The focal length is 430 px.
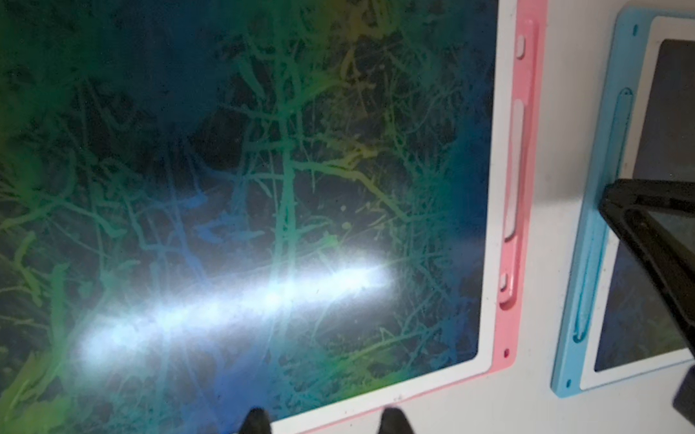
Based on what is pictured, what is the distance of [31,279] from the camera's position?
0.14m

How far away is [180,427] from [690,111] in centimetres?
27.5

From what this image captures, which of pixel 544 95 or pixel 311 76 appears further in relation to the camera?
pixel 544 95

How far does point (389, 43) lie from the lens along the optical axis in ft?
0.51

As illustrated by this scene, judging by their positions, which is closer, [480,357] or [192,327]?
[192,327]

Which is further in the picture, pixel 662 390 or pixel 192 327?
pixel 662 390

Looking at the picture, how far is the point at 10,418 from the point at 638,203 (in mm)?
258

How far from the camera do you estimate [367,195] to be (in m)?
0.17

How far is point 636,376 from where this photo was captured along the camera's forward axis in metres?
0.28

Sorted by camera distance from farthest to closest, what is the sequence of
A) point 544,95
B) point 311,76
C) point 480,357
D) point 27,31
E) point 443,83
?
point 480,357 → point 544,95 → point 443,83 → point 311,76 → point 27,31

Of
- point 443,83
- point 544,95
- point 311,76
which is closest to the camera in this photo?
point 311,76

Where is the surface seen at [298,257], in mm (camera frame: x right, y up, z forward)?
(-19, -14, 168)

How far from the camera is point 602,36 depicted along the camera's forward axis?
19.4 cm

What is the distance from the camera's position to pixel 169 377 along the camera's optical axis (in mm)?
162

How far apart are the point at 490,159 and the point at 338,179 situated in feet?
0.23

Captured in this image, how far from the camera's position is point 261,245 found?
0.527ft

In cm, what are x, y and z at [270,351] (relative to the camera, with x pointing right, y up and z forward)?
(-3.1, -5.0, 17.6)

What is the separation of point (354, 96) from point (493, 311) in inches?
4.80

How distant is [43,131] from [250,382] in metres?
0.11

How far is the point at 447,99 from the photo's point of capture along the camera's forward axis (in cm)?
17.2

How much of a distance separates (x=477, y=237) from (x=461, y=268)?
0.048ft

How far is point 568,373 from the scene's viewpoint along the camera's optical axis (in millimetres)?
250

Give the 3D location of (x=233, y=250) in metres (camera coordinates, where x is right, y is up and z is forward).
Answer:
(-0.042, -0.011, 0.157)
